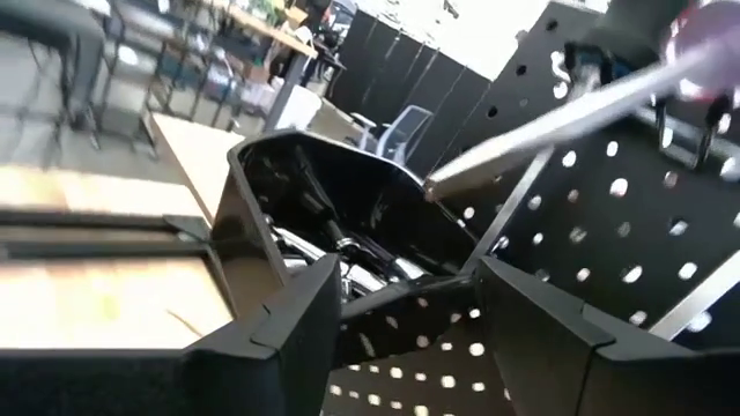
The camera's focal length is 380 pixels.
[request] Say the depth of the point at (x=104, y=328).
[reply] I'd say 0.36 m.
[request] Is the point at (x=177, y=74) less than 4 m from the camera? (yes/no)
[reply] yes
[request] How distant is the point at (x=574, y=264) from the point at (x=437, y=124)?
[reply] About 3.20 m, straight-line.
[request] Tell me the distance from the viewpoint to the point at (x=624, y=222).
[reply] Around 0.17 m.
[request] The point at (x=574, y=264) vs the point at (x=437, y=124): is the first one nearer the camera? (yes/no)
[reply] yes
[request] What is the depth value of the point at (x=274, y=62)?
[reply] It's roughly 2.82 m from the lens.
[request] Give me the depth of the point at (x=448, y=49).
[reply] Approximately 3.18 m.
